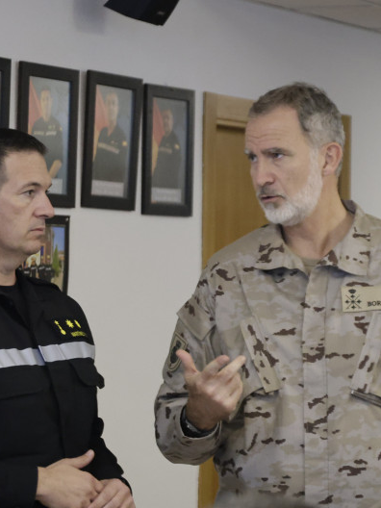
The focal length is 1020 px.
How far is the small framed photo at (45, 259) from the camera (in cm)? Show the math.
Edge pixels: (67, 215), (63, 292)
Actual span ≈ 31.1 cm
Span in pixels = sqrt((67 - 63)^2 + (292 - 215)^2) = 77 px
Depth = focal length * actual span / span in pixels = 1020 * 31.1 / 77 = 412.0 cm
